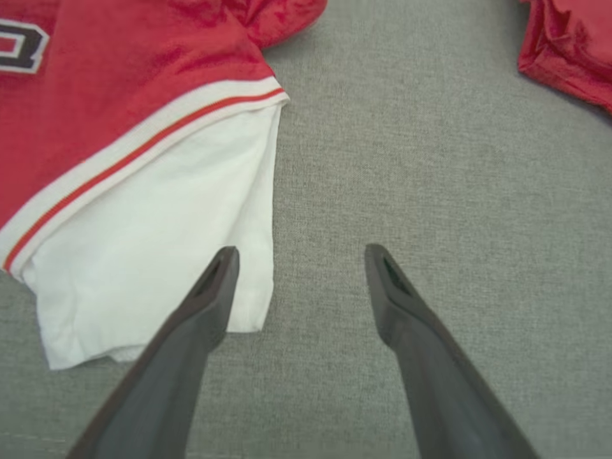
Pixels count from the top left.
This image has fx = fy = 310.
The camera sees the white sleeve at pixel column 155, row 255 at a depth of 0.133 m.
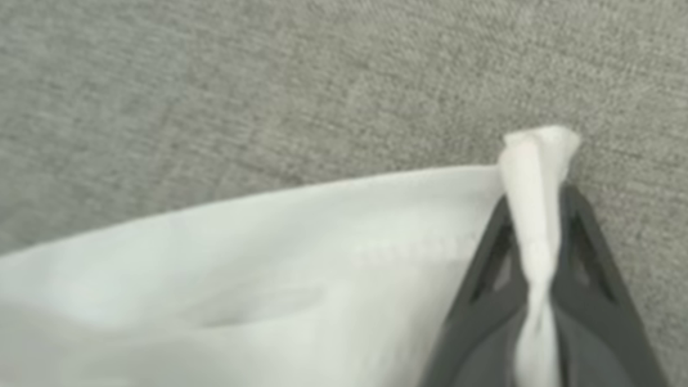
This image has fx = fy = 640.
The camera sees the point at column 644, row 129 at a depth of 0.099 m.
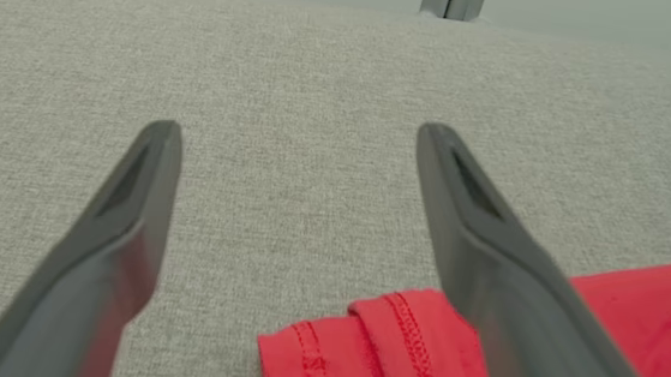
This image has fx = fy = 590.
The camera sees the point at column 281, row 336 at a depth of 0.185 m.
